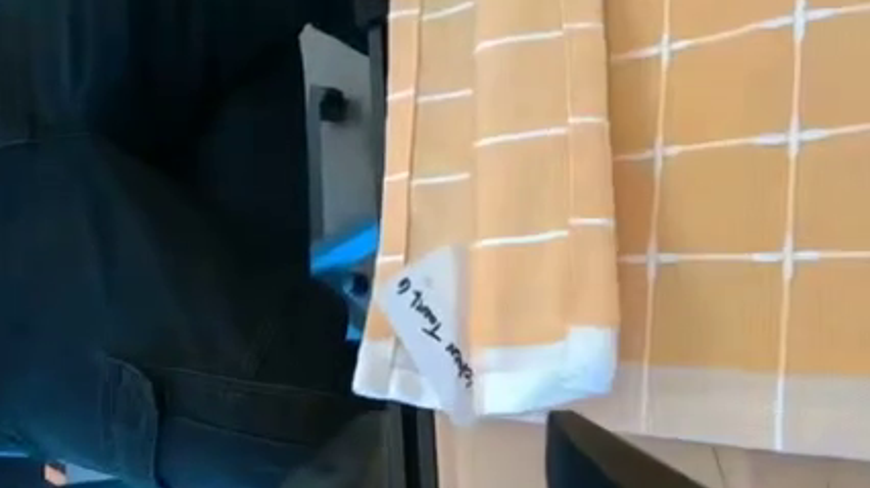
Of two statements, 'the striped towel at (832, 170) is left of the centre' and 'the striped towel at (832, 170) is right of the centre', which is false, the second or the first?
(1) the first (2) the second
1
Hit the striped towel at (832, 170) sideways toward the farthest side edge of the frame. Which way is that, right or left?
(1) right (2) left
2
